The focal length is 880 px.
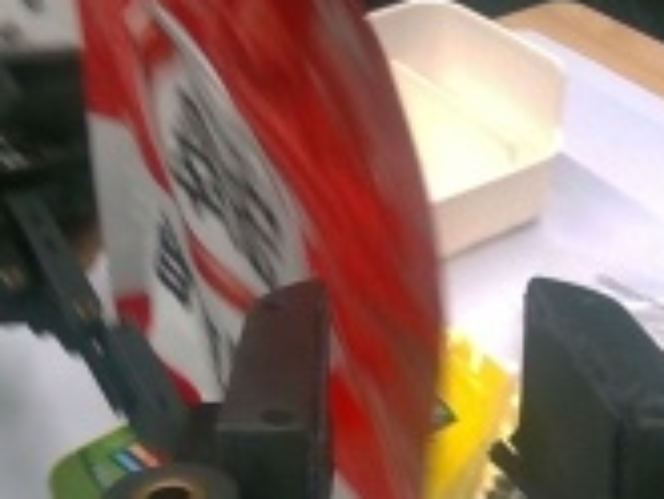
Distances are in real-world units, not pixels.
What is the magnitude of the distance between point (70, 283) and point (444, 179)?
32.4 cm

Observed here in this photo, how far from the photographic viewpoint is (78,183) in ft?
0.91

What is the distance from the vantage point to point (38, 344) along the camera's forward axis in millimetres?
460

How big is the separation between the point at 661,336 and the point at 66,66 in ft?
0.99

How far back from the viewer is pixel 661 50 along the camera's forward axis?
2.341 feet

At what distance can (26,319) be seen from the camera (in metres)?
0.25

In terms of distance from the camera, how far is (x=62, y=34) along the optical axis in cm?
25.6

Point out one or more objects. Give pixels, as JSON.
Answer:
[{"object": "packet", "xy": [267, 167]}]

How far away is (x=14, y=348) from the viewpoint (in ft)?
1.51

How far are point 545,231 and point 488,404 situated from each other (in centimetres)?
14.9

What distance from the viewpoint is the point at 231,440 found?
0.237ft

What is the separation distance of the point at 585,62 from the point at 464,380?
1.183 feet

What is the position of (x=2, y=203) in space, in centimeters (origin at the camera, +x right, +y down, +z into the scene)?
(-9.7, -1.3, 26.0)

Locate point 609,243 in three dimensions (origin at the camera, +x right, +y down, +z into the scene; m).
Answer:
(0.157, -0.003, 0.490)

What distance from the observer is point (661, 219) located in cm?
50.4
